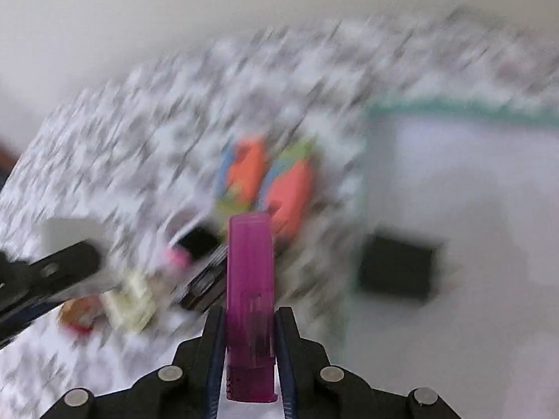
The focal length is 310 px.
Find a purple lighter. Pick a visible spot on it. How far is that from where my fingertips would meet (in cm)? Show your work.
Where the fingertips would meet: at (248, 318), depth ≈ 12.9 cm
Purple lighter: at (250, 252), depth ≈ 12.4 cm
Forward = object depth - fingertip depth = 12.4 - 12.9 = -0.5 cm
Right of the fingertips ≈ 0.1 cm
Down from the fingertips ≈ -2.9 cm
Total distance = √(forward² + right² + down²) = √((-0.5)² + 0.1² + (-2.9)²) = 2.9 cm
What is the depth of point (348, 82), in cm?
29.9
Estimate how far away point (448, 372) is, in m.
0.155
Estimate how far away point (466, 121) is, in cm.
21.3
